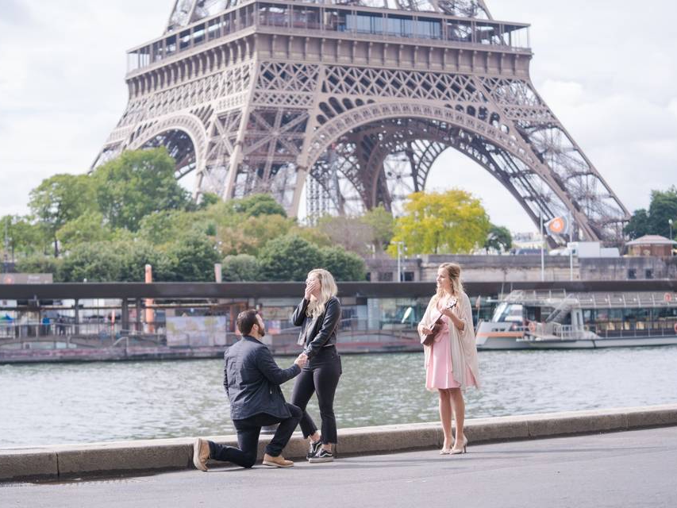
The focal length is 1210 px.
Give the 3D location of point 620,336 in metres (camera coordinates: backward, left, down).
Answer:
(-55.64, -12.94, 3.77)

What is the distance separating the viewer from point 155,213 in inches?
2918

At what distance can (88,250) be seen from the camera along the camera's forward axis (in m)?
64.1

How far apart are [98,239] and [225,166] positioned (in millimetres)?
9035

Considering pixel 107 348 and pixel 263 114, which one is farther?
pixel 263 114

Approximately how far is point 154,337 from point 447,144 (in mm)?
30989

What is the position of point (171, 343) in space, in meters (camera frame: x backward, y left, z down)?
(-49.81, 6.87, 3.68)

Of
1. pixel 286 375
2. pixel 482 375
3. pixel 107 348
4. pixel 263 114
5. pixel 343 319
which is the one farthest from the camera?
pixel 263 114

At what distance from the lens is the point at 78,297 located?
5203cm

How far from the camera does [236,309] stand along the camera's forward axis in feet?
186

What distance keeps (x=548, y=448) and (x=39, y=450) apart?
4.57 m

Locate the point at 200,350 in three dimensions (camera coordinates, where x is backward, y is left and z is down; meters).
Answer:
(-48.94, 5.59, 3.90)

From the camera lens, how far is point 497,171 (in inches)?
2960

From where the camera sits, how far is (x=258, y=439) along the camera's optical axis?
418 inches

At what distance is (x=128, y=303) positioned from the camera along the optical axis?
5913cm

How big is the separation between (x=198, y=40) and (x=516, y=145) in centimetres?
2073

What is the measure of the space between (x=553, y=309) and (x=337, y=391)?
27339 millimetres

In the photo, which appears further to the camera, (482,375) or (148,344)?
(148,344)

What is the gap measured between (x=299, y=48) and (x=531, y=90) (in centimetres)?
1580

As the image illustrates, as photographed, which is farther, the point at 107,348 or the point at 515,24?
the point at 515,24

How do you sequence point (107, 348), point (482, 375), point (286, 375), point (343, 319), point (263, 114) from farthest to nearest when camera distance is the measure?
point (263, 114), point (343, 319), point (107, 348), point (482, 375), point (286, 375)

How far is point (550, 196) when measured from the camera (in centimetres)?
7432

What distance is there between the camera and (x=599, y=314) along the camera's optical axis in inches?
2223
